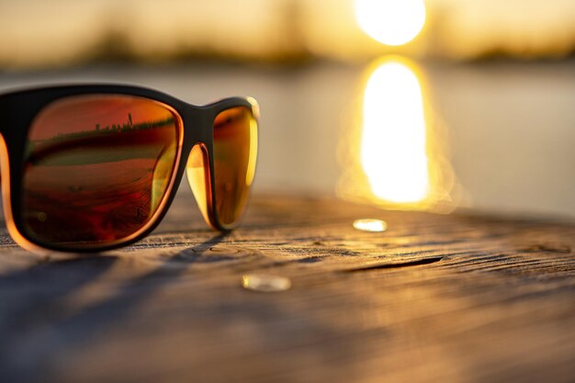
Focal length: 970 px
Jaw opening for the mirrored orange lens near x=97, y=168, in millimeters? Answer in a sentence.
The width of the mirrored orange lens near x=97, y=168 is 61 mm.
